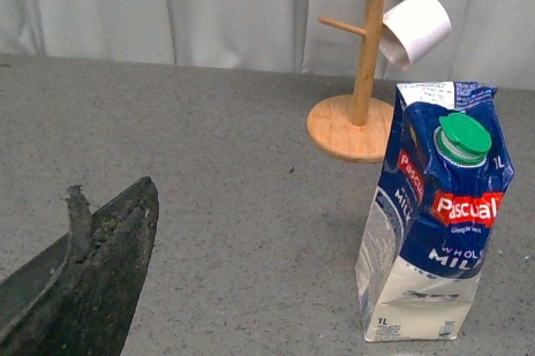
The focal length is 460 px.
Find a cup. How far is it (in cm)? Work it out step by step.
Position in the image: (417, 23)
Edge pixels: (394, 7), (429, 50)
Size in the image = sqrt((429 - 394)**2 + (50 - 7)**2) = 55 px
Real size ~ 6.2 cm
Distance from the camera = focal length * real size / size in the image = 460 * 6.2 / 55 = 51.9 cm
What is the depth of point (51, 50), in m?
0.711
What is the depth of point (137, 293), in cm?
9.0
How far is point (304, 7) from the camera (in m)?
0.659
